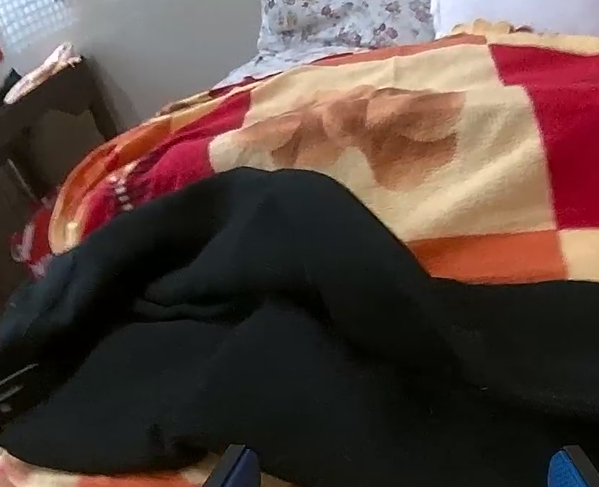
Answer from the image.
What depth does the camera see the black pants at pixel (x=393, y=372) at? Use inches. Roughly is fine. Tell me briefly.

It's roughly 7 inches from the lens.

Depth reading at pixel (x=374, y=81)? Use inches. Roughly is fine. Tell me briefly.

The camera is 16 inches from pixel (x=374, y=81).

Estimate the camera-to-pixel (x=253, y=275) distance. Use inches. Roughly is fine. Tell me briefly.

Somewhere near 10 inches.

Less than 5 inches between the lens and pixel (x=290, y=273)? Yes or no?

No

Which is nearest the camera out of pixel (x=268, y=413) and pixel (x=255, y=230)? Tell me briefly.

Pixel (x=268, y=413) is closer to the camera.

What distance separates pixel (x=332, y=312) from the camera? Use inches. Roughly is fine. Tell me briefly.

Somewhere near 8 inches.

